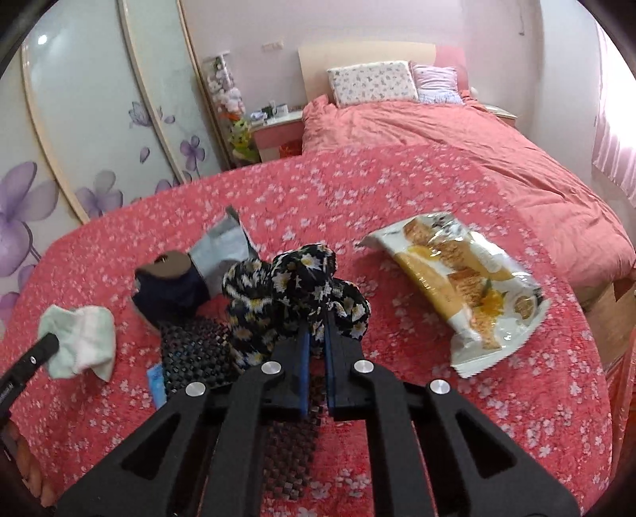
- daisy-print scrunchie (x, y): (294,286)
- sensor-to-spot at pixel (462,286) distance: 139 mm
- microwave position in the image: not in this picture
